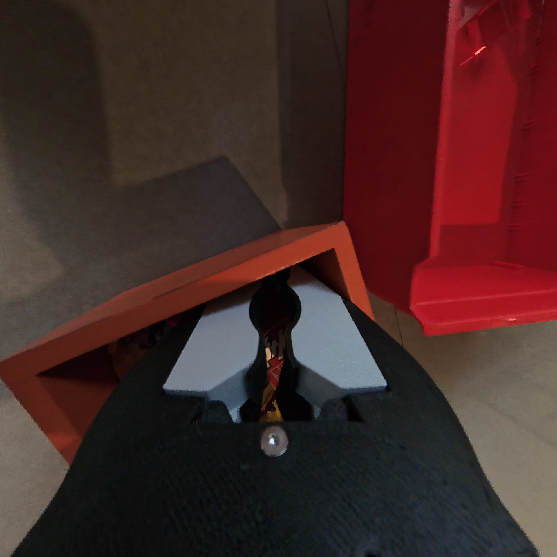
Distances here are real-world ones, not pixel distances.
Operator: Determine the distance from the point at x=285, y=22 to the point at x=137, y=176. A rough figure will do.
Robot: Approx. 15 cm.
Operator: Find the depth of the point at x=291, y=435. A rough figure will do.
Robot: Approx. 5 cm.
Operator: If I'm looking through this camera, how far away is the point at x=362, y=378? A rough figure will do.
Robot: Approx. 7 cm.
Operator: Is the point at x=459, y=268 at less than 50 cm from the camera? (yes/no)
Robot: Yes.
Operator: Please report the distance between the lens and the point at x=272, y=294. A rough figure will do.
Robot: Approx. 13 cm.
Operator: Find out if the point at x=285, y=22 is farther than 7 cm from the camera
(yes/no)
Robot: Yes.
